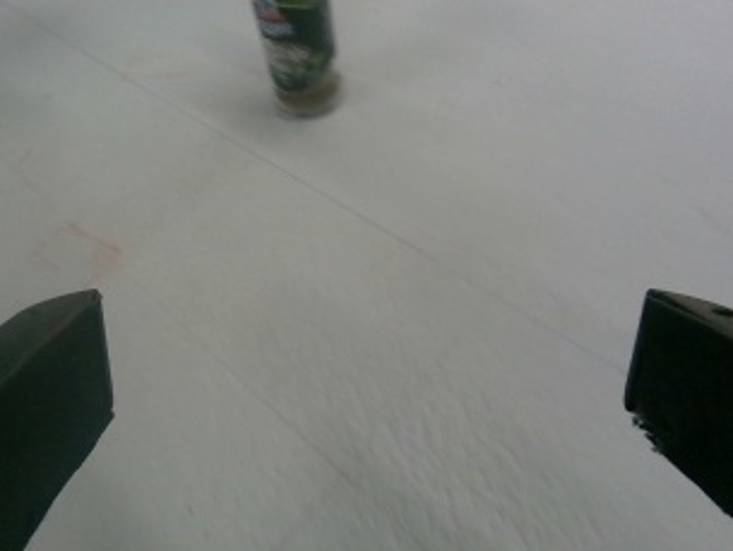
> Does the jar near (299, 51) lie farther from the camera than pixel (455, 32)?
Nope
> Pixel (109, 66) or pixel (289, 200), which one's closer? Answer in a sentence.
It's pixel (289, 200).
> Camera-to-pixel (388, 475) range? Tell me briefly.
Approximately 7.2 in.
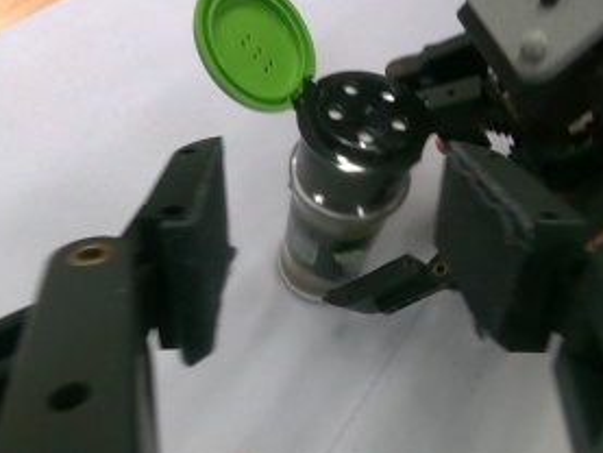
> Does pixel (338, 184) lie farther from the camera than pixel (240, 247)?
Nope
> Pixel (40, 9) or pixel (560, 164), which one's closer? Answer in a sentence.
It's pixel (560, 164).
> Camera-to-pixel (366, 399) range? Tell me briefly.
Approximately 7.8 in.
